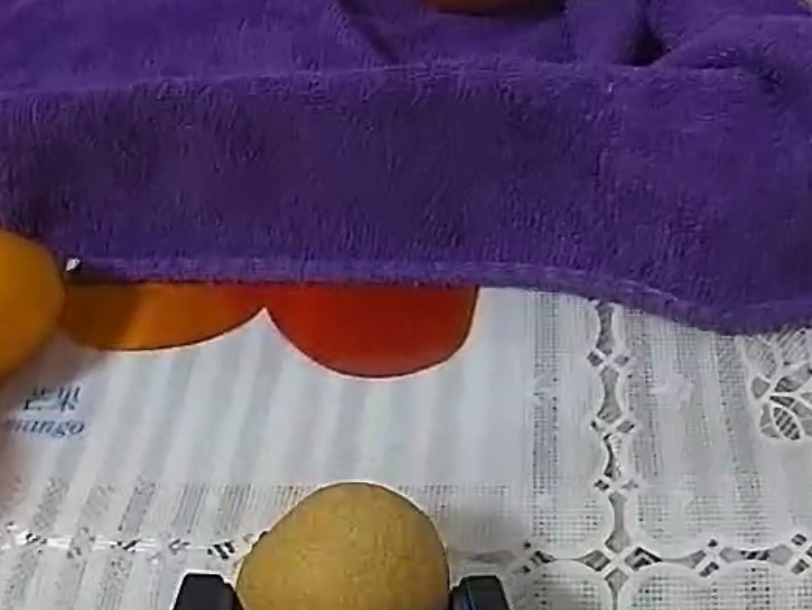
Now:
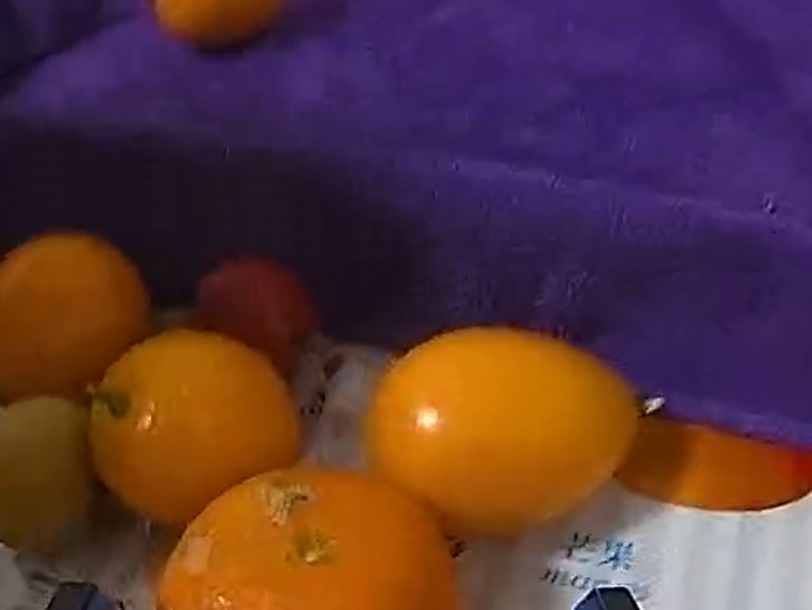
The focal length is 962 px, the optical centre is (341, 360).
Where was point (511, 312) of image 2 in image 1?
out of view
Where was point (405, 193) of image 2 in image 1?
out of view
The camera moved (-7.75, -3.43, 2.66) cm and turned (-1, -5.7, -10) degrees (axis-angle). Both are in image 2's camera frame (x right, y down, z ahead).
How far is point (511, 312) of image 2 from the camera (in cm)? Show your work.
In image 1: out of view, so can't triangulate
Estimated depth: about 16.0 cm
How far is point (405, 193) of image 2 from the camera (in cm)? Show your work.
In image 1: out of view, so can't triangulate
Estimated depth: about 15.6 cm
